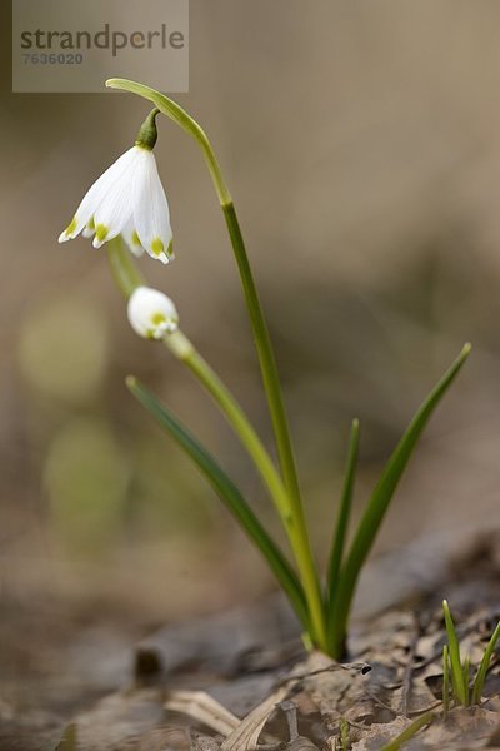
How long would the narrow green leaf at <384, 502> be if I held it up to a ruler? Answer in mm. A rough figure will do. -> I'd put the narrow green leaf at <384, 502> at 64 mm.
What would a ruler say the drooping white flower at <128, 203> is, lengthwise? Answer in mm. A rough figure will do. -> close to 26 mm
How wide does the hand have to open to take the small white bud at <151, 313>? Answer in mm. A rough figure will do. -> I'd estimate 9 mm.
